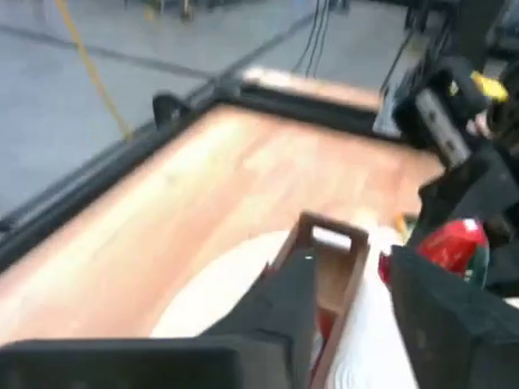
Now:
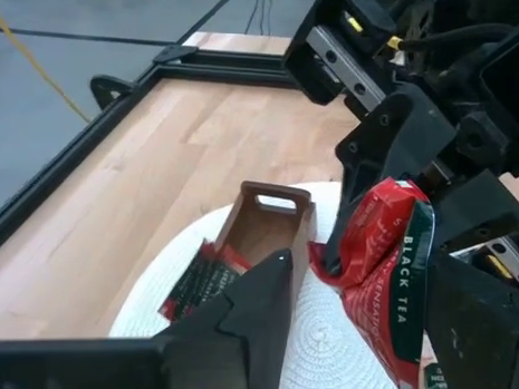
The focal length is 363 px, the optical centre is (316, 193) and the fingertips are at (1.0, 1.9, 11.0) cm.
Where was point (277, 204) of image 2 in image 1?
[332, 239]
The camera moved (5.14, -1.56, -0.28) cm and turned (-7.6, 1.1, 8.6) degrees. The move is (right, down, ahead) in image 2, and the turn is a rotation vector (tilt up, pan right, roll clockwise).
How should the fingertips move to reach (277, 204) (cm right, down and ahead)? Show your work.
In image 1: (332, 239)
Lens distortion: small
Without the rotation = (332, 239) rotated by (7.6, -1.1, -8.6) degrees = (328, 188)
Disparity in x = 328 - 277 = 51 px
Pixels from centre = 328 - 316 = 12 px
Depth = (focal length * move right - pixels from centre * move ahead) / disparity = (363 * 5.14 - 12 * (-0.28)) / 51 = (1865.82 - (-3.36)) / 51 = 1869.18 / 51 = 36.7 cm
Right of the camera = (x - centre x) * depth / focal length = (277 - 316) * 36.7 / 363 = -3.9 cm
Down from the camera = (y - centre y) * depth / focal length = (204 - 193) * 36.7 / 363 = 1.1 cm
Offset = (right, down, depth) - fingertips = (-3.9, 1.1, 36.7) - (1.0, 1.9, 11.0) = (-4.9, -0.8, 25.7) cm
Would the fingertips close on that exact spot? no
